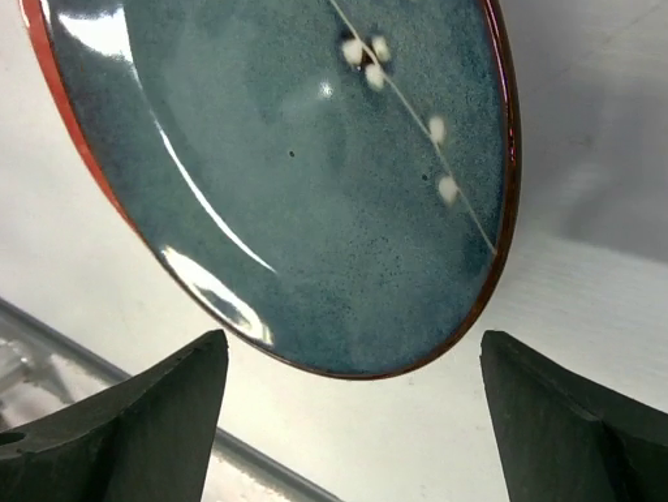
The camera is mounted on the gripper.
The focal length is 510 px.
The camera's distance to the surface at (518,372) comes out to 4 inches.
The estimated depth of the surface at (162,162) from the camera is 9 inches.
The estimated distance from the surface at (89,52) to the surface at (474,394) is 9 inches.
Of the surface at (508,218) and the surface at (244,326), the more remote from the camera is the surface at (244,326).
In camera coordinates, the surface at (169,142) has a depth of 9 inches.
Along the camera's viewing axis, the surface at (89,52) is 9 inches out.
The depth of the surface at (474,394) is 9 inches.
